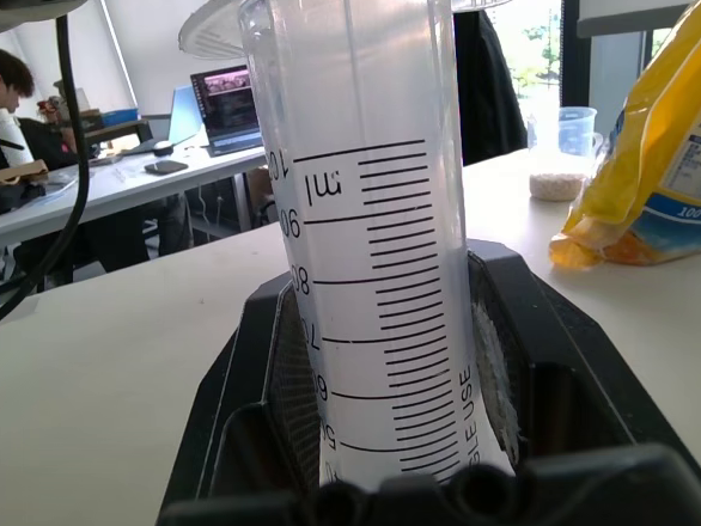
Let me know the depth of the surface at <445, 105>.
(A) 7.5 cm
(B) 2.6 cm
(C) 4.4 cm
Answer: (A) 7.5 cm
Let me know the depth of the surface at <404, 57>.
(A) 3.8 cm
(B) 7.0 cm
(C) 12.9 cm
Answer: (B) 7.0 cm
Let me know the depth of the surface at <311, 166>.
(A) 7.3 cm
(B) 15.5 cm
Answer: (A) 7.3 cm
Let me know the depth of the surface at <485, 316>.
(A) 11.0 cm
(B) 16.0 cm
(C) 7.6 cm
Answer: (C) 7.6 cm
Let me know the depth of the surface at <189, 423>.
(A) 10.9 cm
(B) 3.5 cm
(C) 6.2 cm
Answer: (C) 6.2 cm
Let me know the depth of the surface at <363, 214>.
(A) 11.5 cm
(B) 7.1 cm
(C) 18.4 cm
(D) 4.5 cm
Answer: (B) 7.1 cm
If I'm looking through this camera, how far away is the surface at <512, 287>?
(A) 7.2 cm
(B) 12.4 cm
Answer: (A) 7.2 cm
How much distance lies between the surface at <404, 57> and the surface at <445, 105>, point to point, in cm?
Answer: 1.0 cm
